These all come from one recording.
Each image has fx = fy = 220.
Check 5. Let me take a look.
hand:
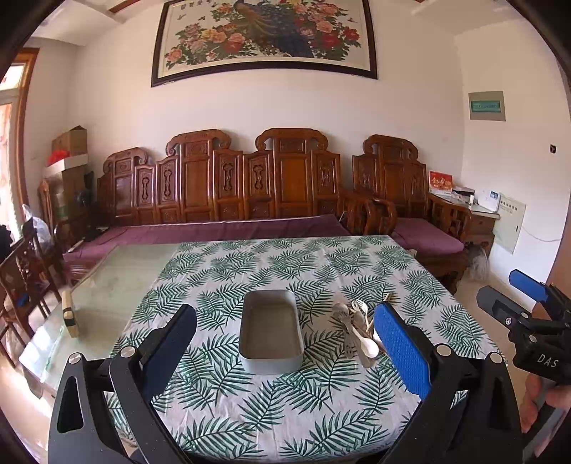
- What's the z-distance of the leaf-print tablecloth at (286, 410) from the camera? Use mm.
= 294
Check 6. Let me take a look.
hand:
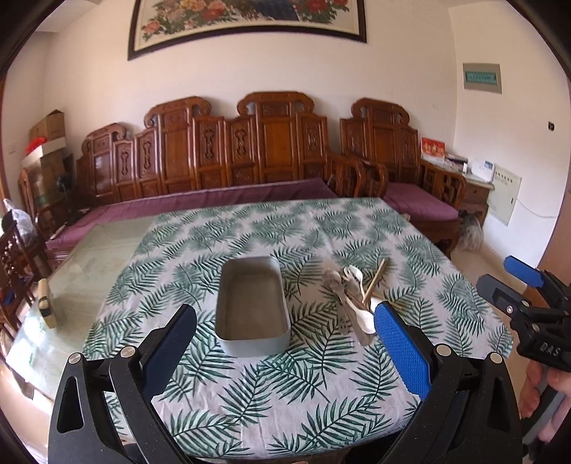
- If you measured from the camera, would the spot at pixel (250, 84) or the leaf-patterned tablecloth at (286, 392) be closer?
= leaf-patterned tablecloth at (286, 392)
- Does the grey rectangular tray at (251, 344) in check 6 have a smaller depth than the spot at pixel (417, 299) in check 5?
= Yes
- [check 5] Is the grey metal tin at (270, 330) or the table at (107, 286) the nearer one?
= grey metal tin
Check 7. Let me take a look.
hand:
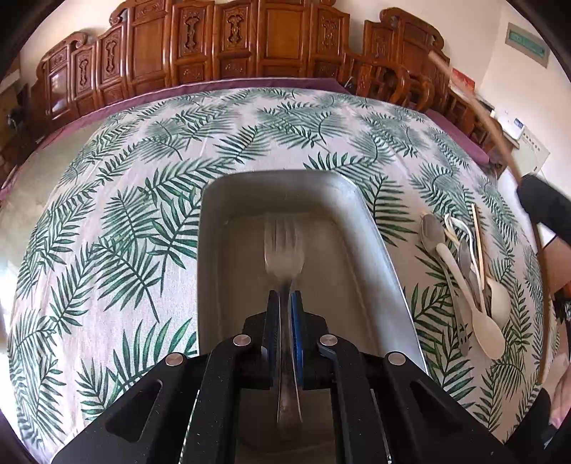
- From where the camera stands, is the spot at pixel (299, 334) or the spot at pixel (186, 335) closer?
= spot at pixel (299, 334)
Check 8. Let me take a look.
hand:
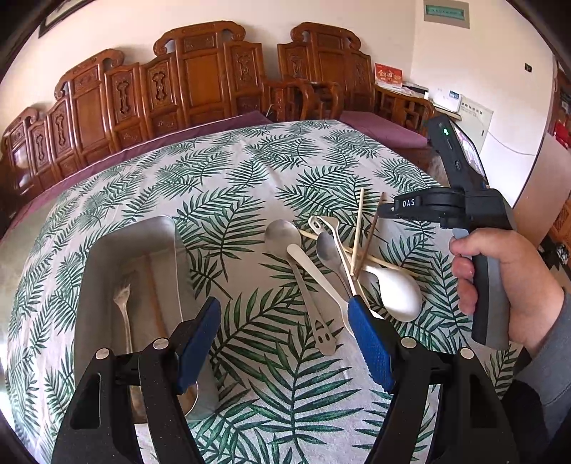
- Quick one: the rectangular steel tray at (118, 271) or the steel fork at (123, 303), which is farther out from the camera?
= rectangular steel tray
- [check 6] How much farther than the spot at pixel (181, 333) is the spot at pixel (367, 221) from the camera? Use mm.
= 633
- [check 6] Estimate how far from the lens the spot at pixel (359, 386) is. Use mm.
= 274
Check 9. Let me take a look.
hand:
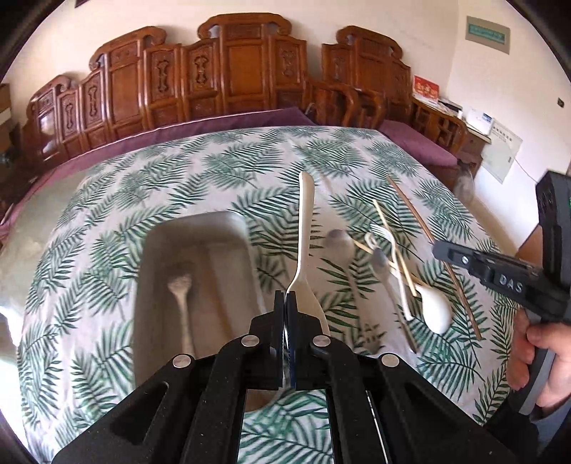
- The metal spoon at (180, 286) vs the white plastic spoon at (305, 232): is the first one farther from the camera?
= Yes
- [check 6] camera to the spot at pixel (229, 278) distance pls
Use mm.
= 469
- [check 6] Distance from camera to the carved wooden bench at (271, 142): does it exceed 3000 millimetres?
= No
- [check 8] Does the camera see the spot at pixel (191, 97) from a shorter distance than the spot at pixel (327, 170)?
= No
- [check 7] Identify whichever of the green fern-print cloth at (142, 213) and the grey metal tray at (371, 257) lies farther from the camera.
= green fern-print cloth
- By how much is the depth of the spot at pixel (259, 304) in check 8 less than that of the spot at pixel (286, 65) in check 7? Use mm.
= 638
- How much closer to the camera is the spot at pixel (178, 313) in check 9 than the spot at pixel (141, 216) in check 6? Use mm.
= 861
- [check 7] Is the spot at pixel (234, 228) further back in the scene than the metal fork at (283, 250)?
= Yes
